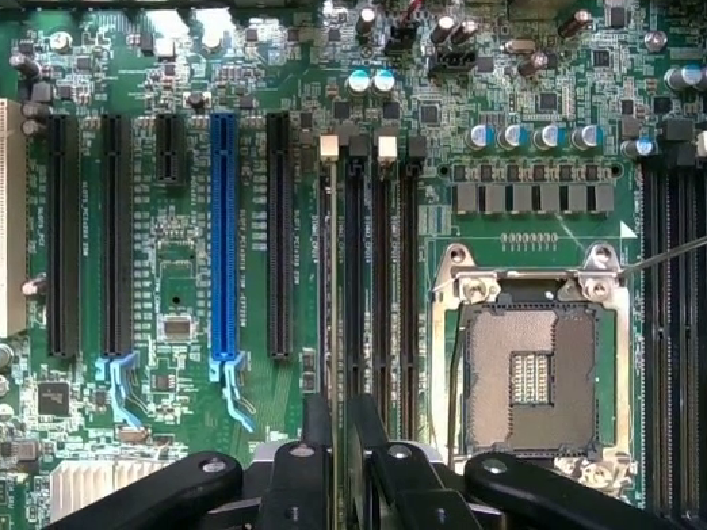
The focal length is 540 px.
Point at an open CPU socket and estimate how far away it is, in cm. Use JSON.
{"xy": [530, 373], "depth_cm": 20.2}
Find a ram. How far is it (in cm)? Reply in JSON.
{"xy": [333, 313], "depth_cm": 19.9}
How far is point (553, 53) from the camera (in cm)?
20.5
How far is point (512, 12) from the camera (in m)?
0.202
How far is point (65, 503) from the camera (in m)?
0.196
